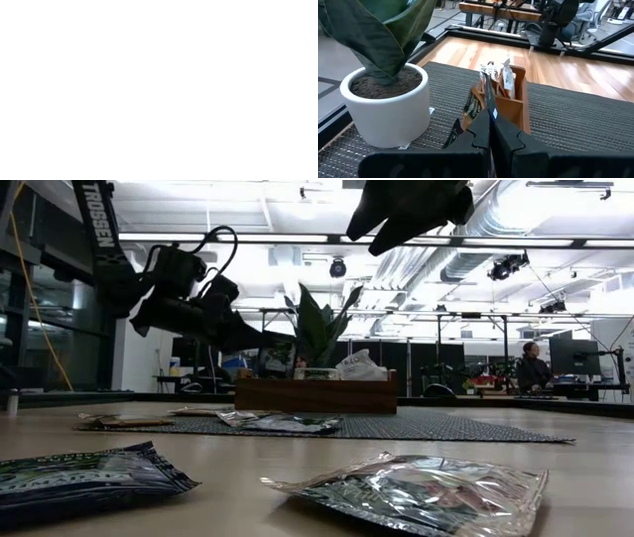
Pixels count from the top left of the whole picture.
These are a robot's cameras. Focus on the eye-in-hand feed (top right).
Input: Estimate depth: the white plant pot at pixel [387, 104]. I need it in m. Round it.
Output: Looks like 0.16 m.
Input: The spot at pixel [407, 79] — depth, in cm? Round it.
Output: I'd say 21 cm.
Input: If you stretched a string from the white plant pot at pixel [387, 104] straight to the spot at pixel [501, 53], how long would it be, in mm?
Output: Somewhere around 416 mm.
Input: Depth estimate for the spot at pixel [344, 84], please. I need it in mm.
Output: Approximately 175 mm.
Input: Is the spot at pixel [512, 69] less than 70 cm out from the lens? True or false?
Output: true
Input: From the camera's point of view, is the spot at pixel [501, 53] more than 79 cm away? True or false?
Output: false
